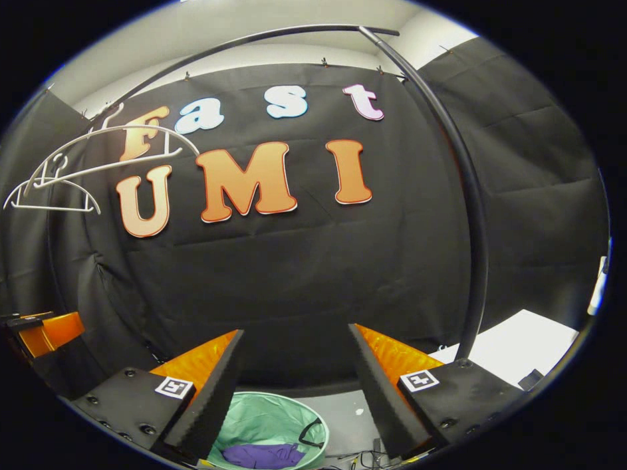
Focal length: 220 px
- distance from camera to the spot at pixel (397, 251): 93.2 cm
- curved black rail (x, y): (461, 169)
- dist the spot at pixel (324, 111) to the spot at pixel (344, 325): 113.5 cm
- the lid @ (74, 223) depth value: Not in the image
